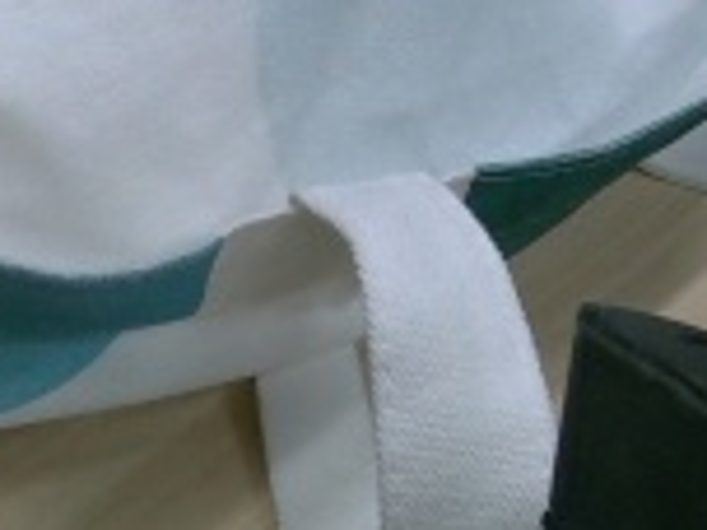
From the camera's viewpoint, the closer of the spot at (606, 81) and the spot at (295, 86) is the spot at (295, 86).
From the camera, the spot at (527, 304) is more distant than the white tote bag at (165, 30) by 5.3 centimetres.
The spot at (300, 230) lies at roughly 15.9 centimetres from the camera.
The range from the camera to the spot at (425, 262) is 14.4 centimetres.
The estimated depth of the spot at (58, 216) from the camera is 17.8 centimetres.
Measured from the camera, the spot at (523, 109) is 23.6 centimetres away.
